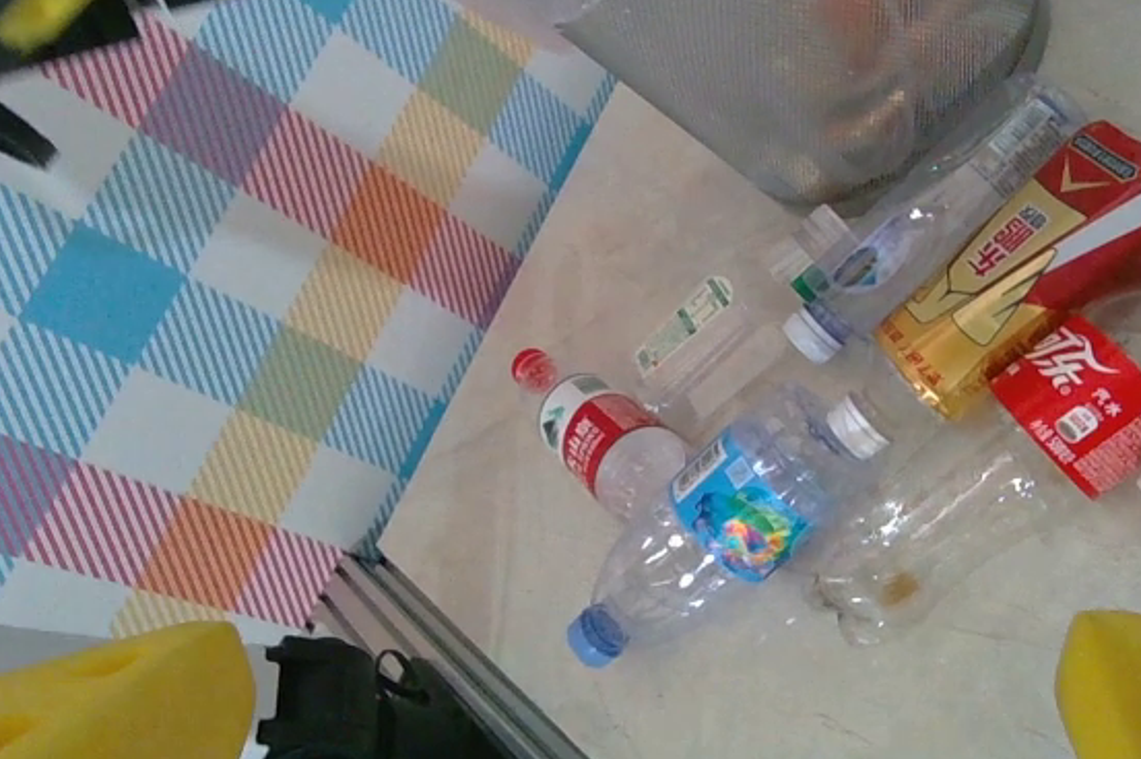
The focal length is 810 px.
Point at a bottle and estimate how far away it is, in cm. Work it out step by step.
Pixel: (609, 442)
Edges: (561, 457), (615, 392)
Apparent span = √((615 - 561)² + (457 - 392)²) = 85 px
Real span ≈ 5.4 cm
Distance = focal length · real span / apparent span = 810 · 5.4 / 85 = 51.5 cm
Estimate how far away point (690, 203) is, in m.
0.657
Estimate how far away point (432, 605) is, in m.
0.659
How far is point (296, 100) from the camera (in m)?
0.728
